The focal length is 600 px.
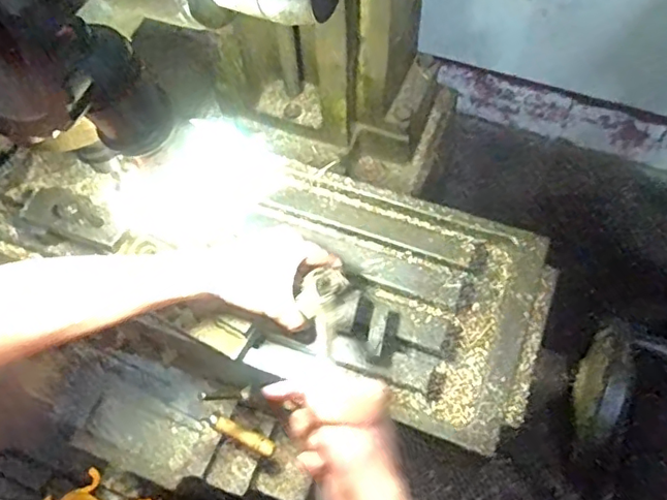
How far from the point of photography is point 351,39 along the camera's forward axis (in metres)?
0.786

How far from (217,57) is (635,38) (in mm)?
1009

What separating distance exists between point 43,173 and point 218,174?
0.204m

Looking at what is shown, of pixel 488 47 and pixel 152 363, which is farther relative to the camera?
pixel 488 47

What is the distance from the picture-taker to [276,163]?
2.286 feet

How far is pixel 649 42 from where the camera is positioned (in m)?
1.344

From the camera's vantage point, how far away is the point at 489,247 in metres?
0.664

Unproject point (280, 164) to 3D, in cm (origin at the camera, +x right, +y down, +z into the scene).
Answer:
(-6.2, -9.9, 69.7)

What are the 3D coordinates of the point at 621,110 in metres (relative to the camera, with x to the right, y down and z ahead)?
(0.743, -0.361, 1.544)

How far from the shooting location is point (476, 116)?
1.758 metres

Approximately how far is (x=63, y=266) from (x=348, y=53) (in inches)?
19.78

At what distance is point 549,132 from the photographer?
172.3cm

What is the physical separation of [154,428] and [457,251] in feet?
1.396

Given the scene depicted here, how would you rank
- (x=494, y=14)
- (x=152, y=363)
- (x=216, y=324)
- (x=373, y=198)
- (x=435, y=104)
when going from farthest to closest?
(x=494, y=14)
(x=435, y=104)
(x=152, y=363)
(x=373, y=198)
(x=216, y=324)

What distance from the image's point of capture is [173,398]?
2.442 ft

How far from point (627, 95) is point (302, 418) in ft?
4.582

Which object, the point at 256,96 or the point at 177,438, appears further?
the point at 256,96

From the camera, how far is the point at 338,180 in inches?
27.01

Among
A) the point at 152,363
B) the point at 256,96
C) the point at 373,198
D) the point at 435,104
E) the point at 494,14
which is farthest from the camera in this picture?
the point at 494,14

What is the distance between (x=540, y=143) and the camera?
69.42 inches

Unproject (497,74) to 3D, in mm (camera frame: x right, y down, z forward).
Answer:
(444, -475, 1621)

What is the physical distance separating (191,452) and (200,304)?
0.762ft

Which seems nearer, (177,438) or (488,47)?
(177,438)
